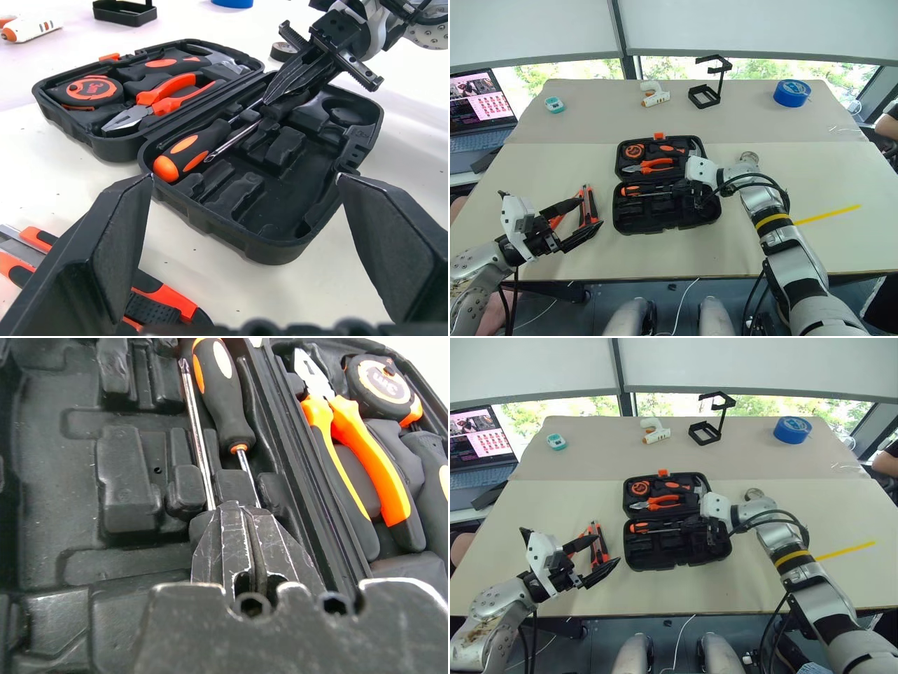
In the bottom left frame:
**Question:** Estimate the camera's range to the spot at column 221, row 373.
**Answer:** 5.9 inches

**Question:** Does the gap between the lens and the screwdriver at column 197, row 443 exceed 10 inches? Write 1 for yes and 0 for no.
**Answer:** 0

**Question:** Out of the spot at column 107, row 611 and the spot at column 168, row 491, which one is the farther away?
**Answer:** The spot at column 168, row 491

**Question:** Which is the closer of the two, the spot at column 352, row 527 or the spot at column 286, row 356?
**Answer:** The spot at column 352, row 527

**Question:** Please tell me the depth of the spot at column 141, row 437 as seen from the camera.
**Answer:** 5.1 inches

